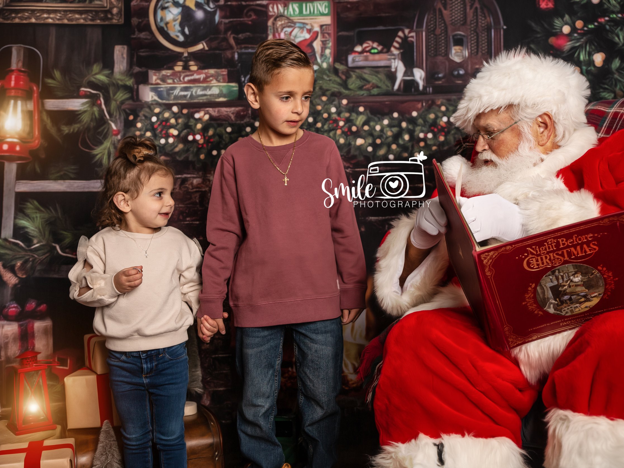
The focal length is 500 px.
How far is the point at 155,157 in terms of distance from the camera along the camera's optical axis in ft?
6.50

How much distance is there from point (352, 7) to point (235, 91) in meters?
0.70

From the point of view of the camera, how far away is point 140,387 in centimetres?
189

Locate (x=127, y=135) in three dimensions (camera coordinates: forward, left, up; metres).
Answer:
(2.47, 0.90, 0.48)

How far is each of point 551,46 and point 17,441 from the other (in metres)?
2.97

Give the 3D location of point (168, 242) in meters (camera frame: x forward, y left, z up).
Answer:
(1.95, 0.55, -0.03)

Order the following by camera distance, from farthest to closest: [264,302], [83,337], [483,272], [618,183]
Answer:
[83,337] → [264,302] → [618,183] → [483,272]

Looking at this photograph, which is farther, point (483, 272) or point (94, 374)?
point (94, 374)

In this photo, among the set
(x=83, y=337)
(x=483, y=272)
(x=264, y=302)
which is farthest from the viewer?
(x=83, y=337)

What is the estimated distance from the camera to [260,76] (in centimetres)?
188

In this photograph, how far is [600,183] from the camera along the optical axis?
1.54m

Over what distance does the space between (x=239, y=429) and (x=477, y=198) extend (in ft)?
4.04

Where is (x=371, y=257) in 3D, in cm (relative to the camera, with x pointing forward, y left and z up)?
(251, -30, -12)

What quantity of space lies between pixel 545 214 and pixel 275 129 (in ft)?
3.30

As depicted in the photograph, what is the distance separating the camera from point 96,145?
2.48 meters

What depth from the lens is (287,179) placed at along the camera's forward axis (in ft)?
6.25

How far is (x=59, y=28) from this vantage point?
2.50m

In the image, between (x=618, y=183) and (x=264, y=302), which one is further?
(x=264, y=302)

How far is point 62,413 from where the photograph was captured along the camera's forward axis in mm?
2291

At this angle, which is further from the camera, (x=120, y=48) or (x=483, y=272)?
(x=120, y=48)

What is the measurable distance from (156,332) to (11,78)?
1.56 meters

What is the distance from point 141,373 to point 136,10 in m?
1.75

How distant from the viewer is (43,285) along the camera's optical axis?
247cm
